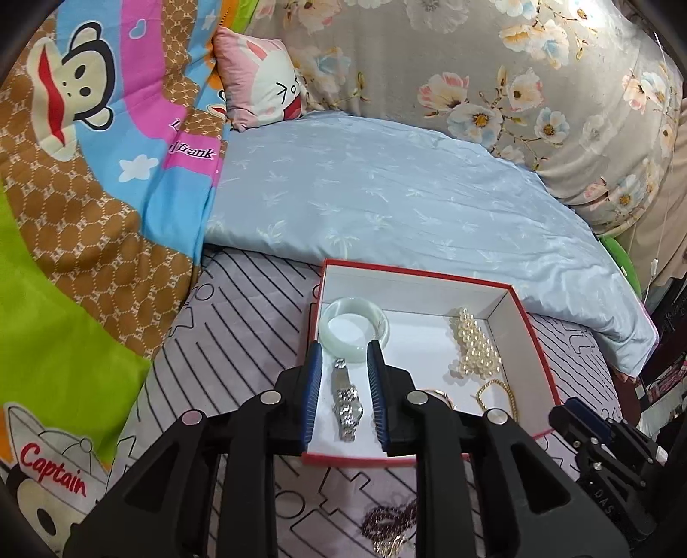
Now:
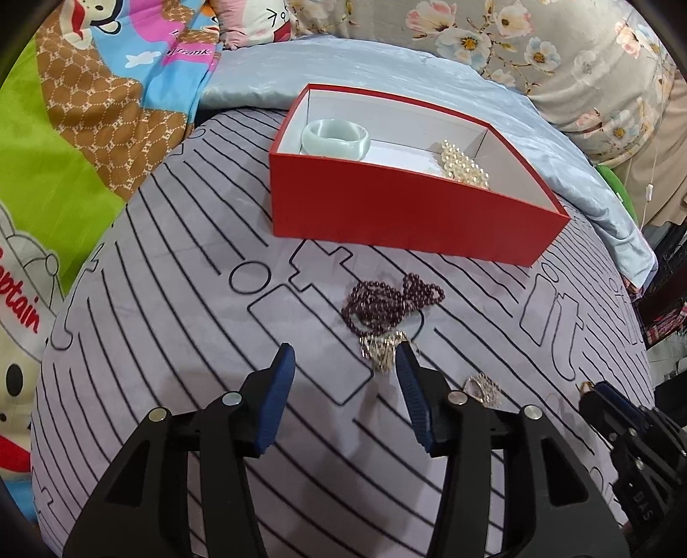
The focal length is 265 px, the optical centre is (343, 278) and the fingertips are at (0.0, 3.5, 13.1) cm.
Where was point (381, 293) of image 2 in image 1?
[391, 516]
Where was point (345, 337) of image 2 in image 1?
[363, 541]
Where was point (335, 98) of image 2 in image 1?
[353, 275]
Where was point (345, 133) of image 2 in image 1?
[364, 313]
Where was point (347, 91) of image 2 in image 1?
[365, 267]
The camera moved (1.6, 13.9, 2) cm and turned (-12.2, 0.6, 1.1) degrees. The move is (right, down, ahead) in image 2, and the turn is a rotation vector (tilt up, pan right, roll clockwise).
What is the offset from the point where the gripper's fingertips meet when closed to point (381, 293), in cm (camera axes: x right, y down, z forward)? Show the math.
In image 1: (391, 516)
Lens distortion: too large to triangulate
Depth by eye ~ 15.3 cm
Right of the camera = (x - centre x) * depth / focal length = (381 - 343) * 15.3 / 265 = 2.2 cm
Down from the camera = (y - centre y) * depth / focal length = (293 - 278) * 15.3 / 265 = 0.9 cm
Offset = (right, down, depth) - fingertips = (2.2, 0.9, 15.3) - (0.0, 3.5, 13.1) = (2.2, -2.6, 2.2) cm
Between the fingers? no
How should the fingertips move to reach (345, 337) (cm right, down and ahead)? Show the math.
In image 1: (363, 541)
Lens distortion: too large to triangulate
Depth by eye ~ 14.6 cm
Right of the camera = (x - centre x) * depth / focal length = (345 - 343) * 14.6 / 265 = 0.1 cm
Down from the camera = (y - centre y) * depth / focal length = (337 - 278) * 14.6 / 265 = 3.3 cm
Offset = (right, down, depth) - fingertips = (0.1, 3.3, 14.6) - (0.0, 3.5, 13.1) = (0.1, -0.2, 1.5) cm
Between the fingers? no
